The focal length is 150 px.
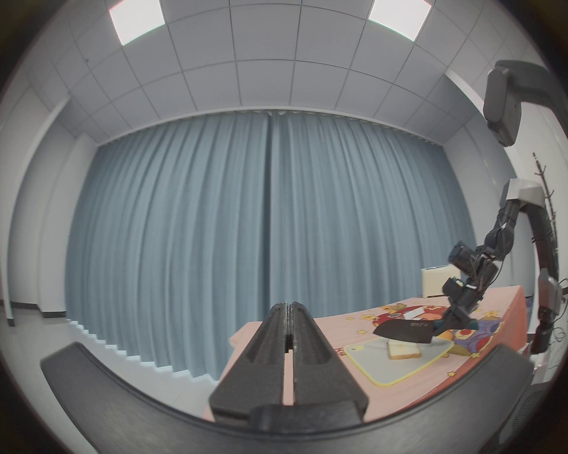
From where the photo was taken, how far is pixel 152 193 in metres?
1.210

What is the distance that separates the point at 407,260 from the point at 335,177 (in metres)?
1.095

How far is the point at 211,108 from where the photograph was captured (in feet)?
4.912

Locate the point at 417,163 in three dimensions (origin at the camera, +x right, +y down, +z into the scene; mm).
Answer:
(1846, -866, 1630)

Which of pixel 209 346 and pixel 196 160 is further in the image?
pixel 196 160

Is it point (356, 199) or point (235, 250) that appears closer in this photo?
point (235, 250)

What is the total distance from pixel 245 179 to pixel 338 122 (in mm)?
1406

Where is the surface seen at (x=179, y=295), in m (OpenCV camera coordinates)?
(-0.829, 0.553, 1.005)

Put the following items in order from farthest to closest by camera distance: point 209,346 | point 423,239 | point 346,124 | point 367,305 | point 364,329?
point 346,124, point 423,239, point 367,305, point 209,346, point 364,329

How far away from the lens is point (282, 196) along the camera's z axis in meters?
1.317

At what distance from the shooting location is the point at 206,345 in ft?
2.987

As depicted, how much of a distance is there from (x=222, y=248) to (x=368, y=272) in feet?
4.016

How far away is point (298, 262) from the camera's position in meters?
1.153

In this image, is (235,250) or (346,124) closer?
(235,250)

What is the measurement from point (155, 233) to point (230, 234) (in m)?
0.729

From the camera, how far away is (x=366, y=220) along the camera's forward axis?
1.299 meters

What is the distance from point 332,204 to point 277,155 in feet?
2.287

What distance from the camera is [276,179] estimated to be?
4.363 ft

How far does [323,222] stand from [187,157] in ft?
4.952

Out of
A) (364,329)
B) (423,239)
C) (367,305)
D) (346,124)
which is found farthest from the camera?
(346,124)

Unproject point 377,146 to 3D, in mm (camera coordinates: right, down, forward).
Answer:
(1150, -995, 1603)

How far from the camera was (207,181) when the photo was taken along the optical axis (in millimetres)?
1306

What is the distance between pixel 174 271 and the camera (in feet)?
3.459
